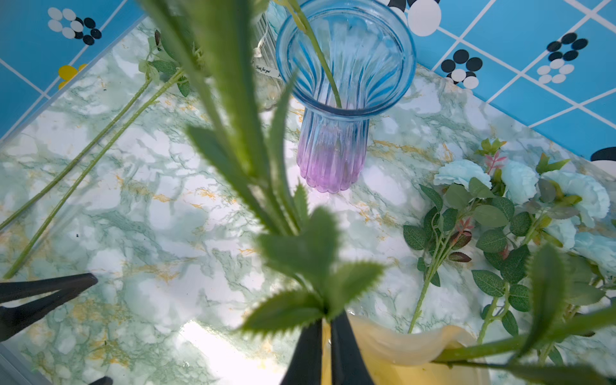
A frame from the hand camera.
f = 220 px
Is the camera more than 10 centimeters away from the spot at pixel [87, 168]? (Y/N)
Y
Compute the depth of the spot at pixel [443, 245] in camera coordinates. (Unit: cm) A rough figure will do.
Roughly 33 centimeters.
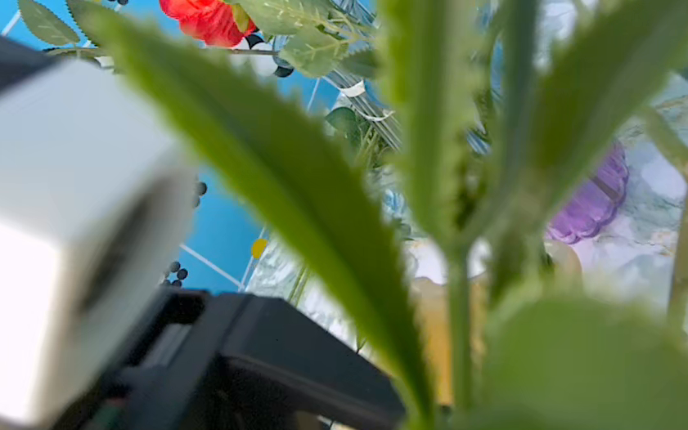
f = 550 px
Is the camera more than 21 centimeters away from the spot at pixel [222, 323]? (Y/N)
N
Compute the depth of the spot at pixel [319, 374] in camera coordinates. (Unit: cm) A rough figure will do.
Roughly 14 centimeters.
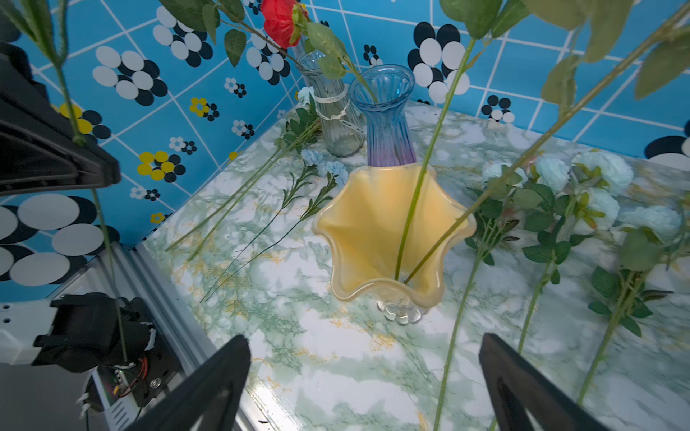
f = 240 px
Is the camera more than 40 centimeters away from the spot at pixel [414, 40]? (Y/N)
Y
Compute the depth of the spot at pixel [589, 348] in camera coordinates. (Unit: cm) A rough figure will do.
Roughly 33 centimeters.
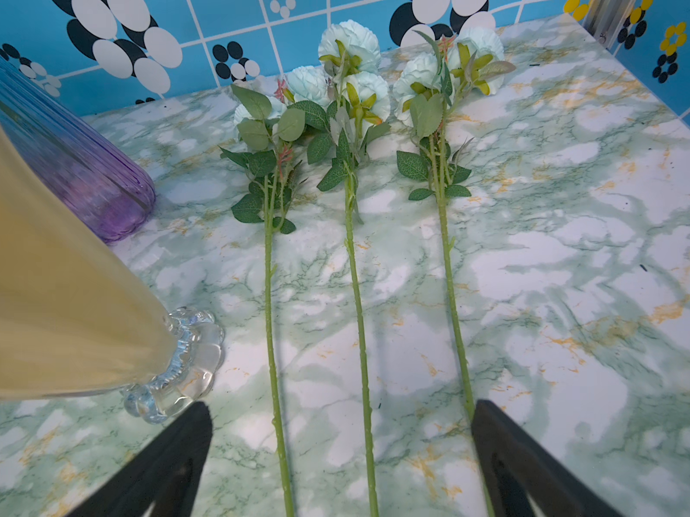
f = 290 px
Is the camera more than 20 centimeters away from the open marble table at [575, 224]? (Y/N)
Y
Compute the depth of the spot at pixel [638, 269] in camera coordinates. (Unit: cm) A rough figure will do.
Roughly 25 centimeters.
